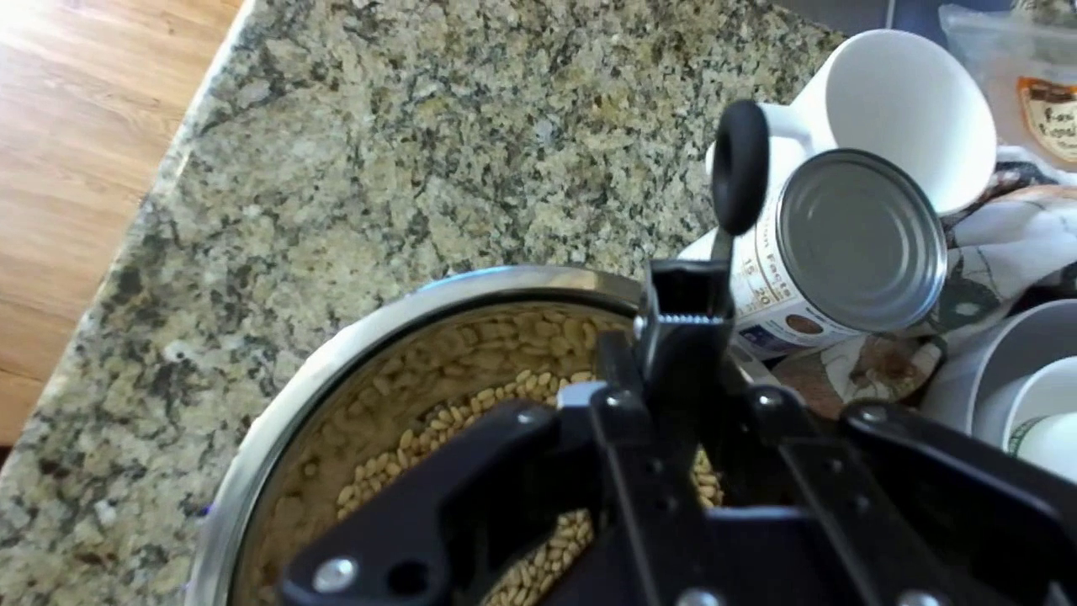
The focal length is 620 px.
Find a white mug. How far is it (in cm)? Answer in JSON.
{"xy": [892, 102], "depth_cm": 30.2}
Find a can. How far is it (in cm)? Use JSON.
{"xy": [839, 255], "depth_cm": 24.0}
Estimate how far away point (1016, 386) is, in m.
0.299
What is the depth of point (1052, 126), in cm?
41.9
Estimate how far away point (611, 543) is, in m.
0.090
